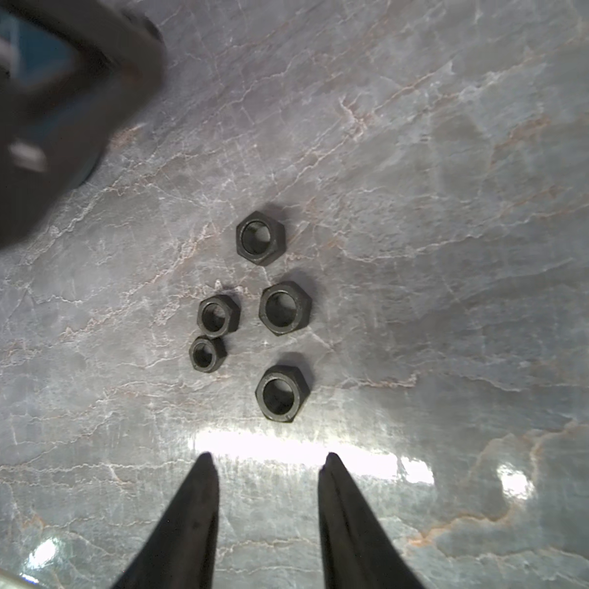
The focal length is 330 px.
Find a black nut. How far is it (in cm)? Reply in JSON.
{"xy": [260, 231], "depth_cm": 17.7}
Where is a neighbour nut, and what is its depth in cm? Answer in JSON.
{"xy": [208, 352], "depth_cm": 18.8}
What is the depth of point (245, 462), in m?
0.180
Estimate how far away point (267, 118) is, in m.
0.179
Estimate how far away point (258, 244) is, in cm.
17.7
